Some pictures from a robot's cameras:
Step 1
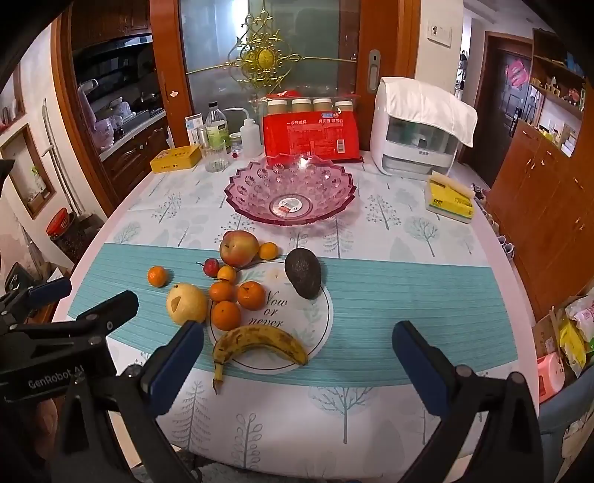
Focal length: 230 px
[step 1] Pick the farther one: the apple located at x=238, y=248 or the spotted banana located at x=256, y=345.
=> In terms of distance to the camera, between the apple located at x=238, y=248 and the spotted banana located at x=256, y=345 the larger belongs to the apple.
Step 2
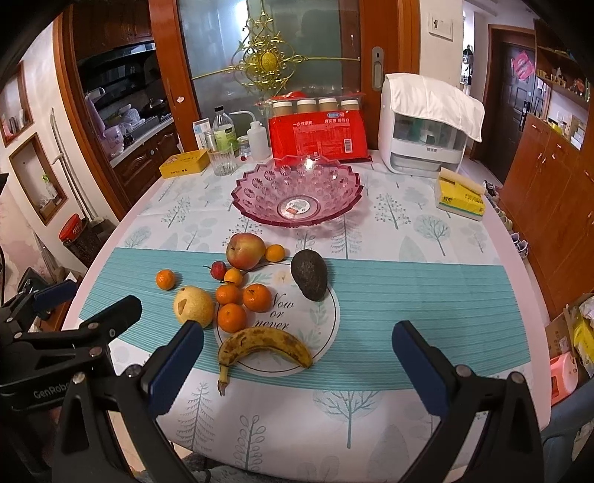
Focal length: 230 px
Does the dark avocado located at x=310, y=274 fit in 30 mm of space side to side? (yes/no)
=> No.
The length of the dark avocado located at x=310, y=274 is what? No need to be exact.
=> End to end, the dark avocado located at x=310, y=274 spans about 82 mm.
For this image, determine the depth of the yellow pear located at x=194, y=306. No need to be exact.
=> The camera is separated from the yellow pear located at x=194, y=306 by 307 mm.
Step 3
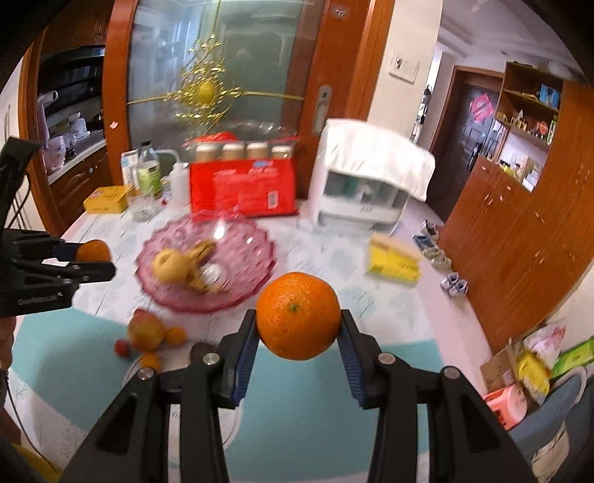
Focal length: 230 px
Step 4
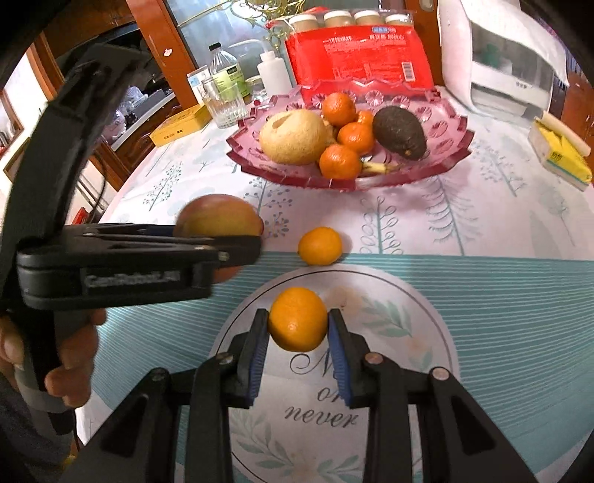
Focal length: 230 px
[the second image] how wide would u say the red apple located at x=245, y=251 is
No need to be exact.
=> Width-wise, the red apple located at x=245, y=251 comes in at 69 mm.
